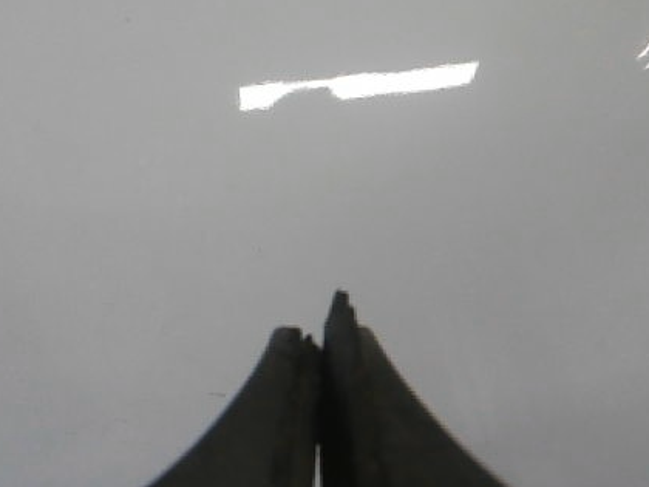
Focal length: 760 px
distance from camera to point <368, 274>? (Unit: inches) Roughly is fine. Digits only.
15
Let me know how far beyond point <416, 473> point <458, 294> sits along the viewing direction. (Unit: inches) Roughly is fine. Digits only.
12
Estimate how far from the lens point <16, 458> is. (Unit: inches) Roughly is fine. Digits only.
14
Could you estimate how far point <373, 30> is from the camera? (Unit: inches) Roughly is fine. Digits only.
15
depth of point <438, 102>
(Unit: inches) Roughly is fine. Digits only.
15
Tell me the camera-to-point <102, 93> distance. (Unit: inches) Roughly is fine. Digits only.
14
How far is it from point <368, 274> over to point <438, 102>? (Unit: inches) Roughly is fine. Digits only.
4
